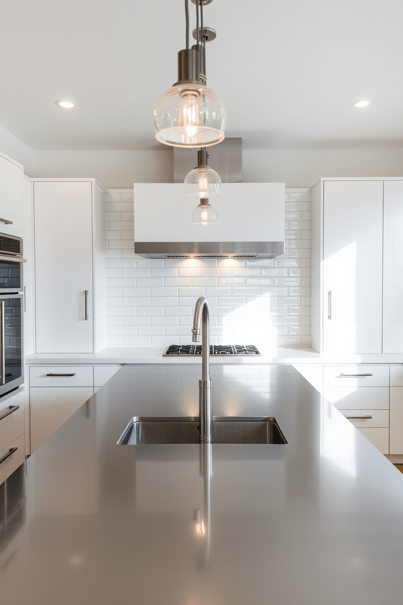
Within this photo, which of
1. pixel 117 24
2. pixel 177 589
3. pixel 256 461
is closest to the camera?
pixel 177 589

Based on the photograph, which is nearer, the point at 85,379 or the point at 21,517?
the point at 21,517

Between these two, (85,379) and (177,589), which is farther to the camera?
(85,379)

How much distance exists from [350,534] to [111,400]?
1.15 m

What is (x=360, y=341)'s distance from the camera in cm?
328

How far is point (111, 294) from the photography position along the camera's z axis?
12.0 feet

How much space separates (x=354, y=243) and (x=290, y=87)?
1.31 m

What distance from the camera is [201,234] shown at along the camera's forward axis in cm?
313

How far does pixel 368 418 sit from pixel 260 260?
5.16 feet

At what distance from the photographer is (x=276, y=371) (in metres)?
2.30

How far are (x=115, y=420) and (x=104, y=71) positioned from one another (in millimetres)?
1975

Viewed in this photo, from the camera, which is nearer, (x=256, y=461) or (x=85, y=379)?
(x=256, y=461)

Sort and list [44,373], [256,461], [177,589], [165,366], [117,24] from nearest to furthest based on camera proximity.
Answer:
1. [177,589]
2. [256,461]
3. [117,24]
4. [165,366]
5. [44,373]

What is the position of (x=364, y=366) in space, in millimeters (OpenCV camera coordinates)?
(1268, 499, 3158)

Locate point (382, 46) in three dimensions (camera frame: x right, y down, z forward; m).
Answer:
(0.94, -1.32, 2.10)

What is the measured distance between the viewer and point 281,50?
213 cm

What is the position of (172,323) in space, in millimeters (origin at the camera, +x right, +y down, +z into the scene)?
(-267, 189, 3668)

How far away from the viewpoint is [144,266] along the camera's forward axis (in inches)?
143

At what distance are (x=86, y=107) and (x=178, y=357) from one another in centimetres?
189

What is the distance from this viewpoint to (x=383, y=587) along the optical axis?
2.04 feet

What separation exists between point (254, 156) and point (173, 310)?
1.58 meters

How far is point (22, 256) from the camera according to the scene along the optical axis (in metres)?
2.82

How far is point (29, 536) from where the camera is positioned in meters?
0.76
